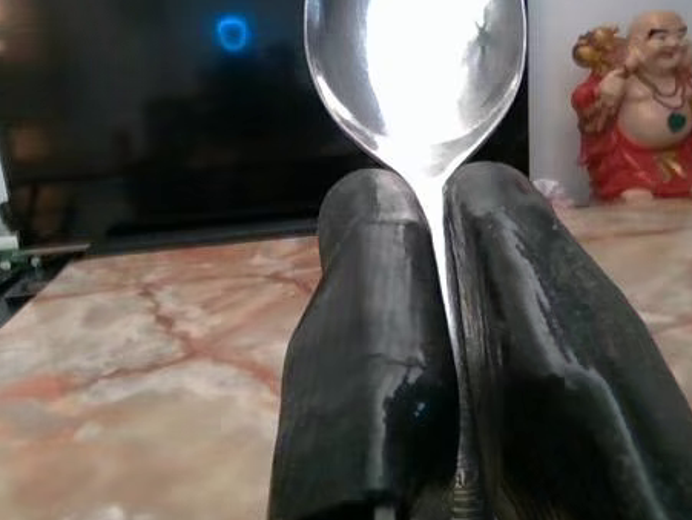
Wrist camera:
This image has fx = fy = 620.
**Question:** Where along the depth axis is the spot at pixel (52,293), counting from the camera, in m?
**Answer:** Its depth is about 0.726 m.

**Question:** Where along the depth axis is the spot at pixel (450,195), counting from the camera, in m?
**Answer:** Its depth is about 0.088 m.

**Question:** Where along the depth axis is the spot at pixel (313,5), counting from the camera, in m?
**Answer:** Its depth is about 0.113 m.

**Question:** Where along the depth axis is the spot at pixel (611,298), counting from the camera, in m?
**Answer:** Its depth is about 0.075 m.

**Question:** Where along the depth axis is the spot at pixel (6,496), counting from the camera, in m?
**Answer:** Its depth is about 0.373 m.

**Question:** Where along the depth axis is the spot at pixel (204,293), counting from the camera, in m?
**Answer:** Its depth is about 0.670 m.

